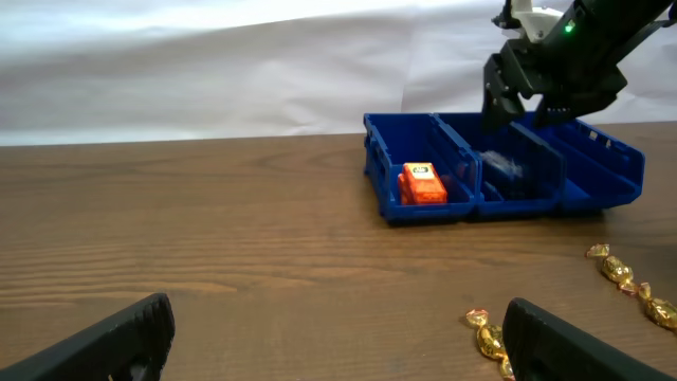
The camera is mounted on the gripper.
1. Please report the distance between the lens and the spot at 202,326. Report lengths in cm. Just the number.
28.2
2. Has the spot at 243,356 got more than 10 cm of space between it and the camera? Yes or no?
yes
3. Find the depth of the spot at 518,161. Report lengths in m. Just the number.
0.440
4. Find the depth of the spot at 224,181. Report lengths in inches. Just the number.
18.9
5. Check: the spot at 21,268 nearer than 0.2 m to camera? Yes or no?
no
